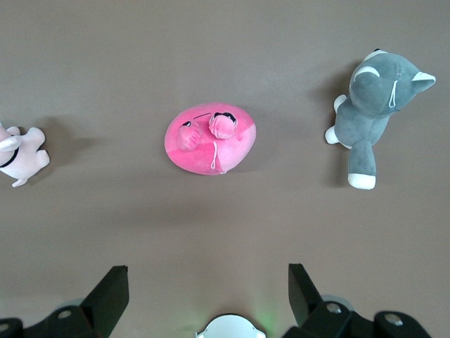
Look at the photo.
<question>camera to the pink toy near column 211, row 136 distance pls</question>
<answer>About 484 mm.</answer>
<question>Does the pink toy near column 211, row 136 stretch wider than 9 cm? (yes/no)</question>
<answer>Yes.</answer>
